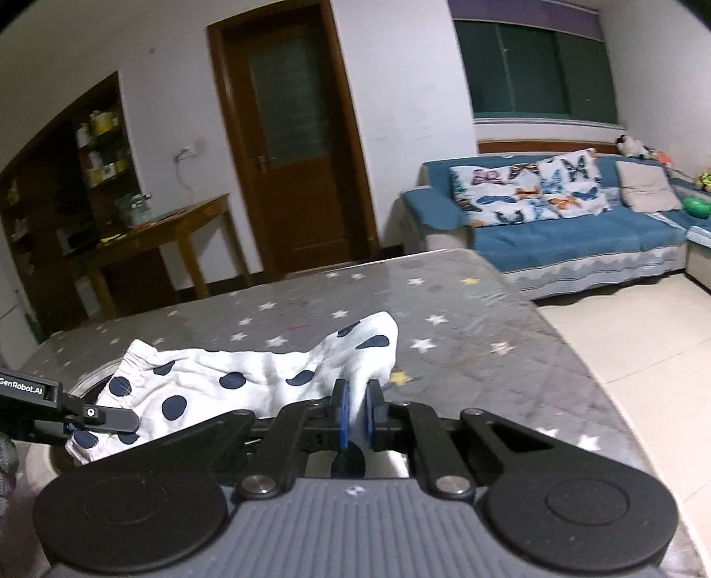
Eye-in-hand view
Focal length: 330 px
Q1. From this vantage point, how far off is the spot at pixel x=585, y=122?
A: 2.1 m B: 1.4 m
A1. A

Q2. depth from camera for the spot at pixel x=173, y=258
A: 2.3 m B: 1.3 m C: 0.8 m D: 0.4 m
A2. A

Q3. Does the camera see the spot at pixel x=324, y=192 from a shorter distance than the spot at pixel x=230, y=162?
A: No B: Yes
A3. A

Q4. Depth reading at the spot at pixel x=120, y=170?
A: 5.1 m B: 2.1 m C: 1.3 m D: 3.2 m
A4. B

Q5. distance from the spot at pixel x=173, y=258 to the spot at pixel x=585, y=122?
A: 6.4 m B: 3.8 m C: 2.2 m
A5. B

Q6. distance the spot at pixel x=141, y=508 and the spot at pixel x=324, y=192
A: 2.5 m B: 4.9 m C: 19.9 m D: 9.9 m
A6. A

